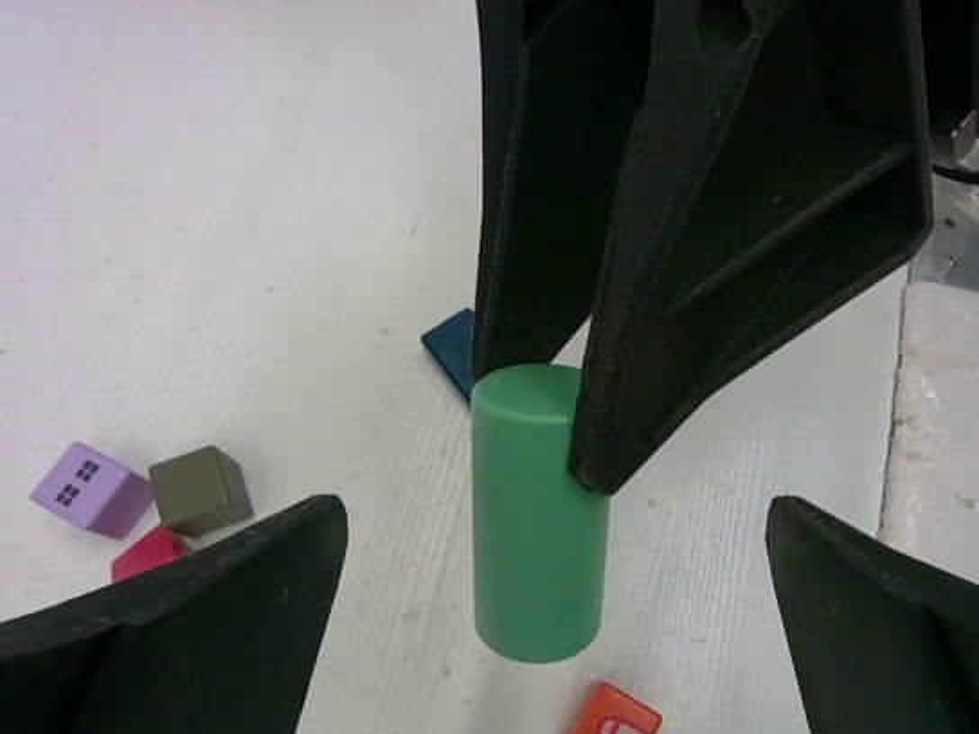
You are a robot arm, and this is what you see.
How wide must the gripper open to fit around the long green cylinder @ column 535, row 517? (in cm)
2.8 centimetres
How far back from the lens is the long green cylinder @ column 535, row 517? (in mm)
140 millimetres
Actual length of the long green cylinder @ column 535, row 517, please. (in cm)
6.6 centimetres
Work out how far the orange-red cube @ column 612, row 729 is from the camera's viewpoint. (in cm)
27.9 centimetres
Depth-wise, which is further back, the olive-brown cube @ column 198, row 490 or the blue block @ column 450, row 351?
the blue block
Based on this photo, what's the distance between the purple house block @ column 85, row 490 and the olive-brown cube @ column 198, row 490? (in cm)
4.6 centimetres
